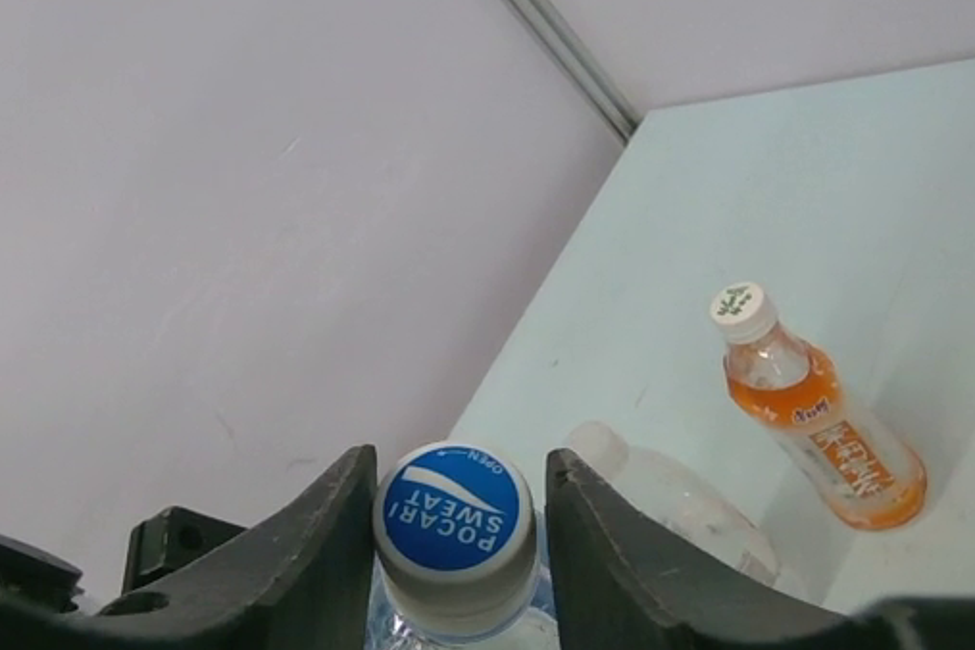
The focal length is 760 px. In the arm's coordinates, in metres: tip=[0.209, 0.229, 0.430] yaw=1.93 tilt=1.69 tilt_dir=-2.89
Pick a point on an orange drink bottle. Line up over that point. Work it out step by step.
Orange drink bottle: pixel (812, 418)
Where the gripper would land: below the image
Error right in the image ≈ 0.021 m
Error up in the image ≈ 0.185 m
Image right, in the arm's axes = (cos(yaw), sin(yaw)) = (cos(1.93), sin(1.93)) = (-0.352, 0.936)
Image up, in the arm's axes = (-sin(yaw), cos(yaw)) = (-0.936, -0.352)
Move = error right · image right + error up · image up = 0.021 · (-0.352, 0.936) + 0.185 · (-0.936, -0.352) = (-0.181, -0.045) m
Target = tip + move = (0.209, 0.229) + (-0.181, -0.045) = (0.028, 0.184) m
Length of the move = √((-0.181)² + (-0.045)²) = 0.187 m
Already lined up (within 0.02 m)? 0.187 ≥ 0.02, so no
